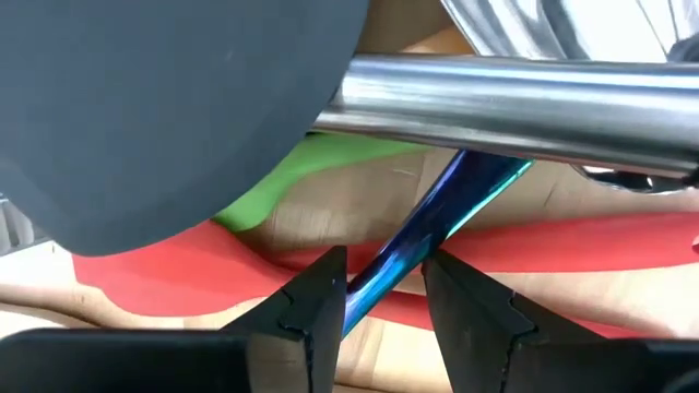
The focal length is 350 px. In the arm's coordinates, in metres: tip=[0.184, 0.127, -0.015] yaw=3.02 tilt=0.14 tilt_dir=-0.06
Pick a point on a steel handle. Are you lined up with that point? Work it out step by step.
Steel handle: at (524, 93)
Where the gripper would land: (385, 261)
Error right in the picture: about 0.023 m
Error up in the picture: about 0.052 m
Picture right, in the arm's axes = (cos(yaw), sin(yaw)) = (cos(3.02), sin(3.02)) = (-0.993, 0.121)
Picture up, in the arm's axes = (-sin(yaw), cos(yaw)) = (-0.121, -0.993)
Move = error right * picture right + error up * picture up = 0.023 * (-0.993, 0.121) + 0.052 * (-0.121, -0.993) = (-0.029, -0.049) m
Target = tip + move = (0.184, 0.127) + (-0.029, -0.049) = (0.155, 0.078) m
Distance to move = sqrt((-0.029)^2 + (-0.049)^2) = 0.057 m
Lined up (within 0.02 m)? 0.057 >= 0.02, so no
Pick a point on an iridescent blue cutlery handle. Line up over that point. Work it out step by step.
Iridescent blue cutlery handle: at (437, 218)
Where the gripper would land: (385, 261)
Error right in the picture: about 0.014 m
Error up in the picture: about 0.020 m
Picture right, in the arm's axes = (cos(yaw), sin(yaw)) = (cos(3.02), sin(3.02)) = (-0.993, 0.121)
Picture up, in the arm's axes = (-sin(yaw), cos(yaw)) = (-0.121, -0.993)
Move = error right * picture right + error up * picture up = 0.014 * (-0.993, 0.121) + 0.020 * (-0.121, -0.993) = (-0.016, -0.018) m
Target = tip + move = (0.184, 0.127) + (-0.016, -0.018) = (0.168, 0.109) m
Distance to move = sqrt((-0.016)^2 + (-0.018)^2) = 0.024 m
Lined up before moving (within 0.02 m)? 0.024 >= 0.02, so no
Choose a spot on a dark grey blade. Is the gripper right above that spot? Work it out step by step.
Dark grey blade: at (164, 109)
Where the gripper would land: (385, 261)
Error right in the picture: about -0.036 m
Error up in the picture: about 0.050 m
Picture right, in the arm's axes = (cos(yaw), sin(yaw)) = (cos(3.02), sin(3.02)) = (-0.993, 0.121)
Picture up, in the arm's axes = (-sin(yaw), cos(yaw)) = (-0.121, -0.993)
Move = error right * picture right + error up * picture up = -0.036 * (-0.993, 0.121) + 0.050 * (-0.121, -0.993) = (0.030, -0.054) m
Target = tip + move = (0.184, 0.127) + (0.030, -0.054) = (0.214, 0.073) m
Distance to move = sqrt(0.030^2 + (-0.054)^2) = 0.062 m
Lined up (within 0.02 m)? 0.062 >= 0.02, so no
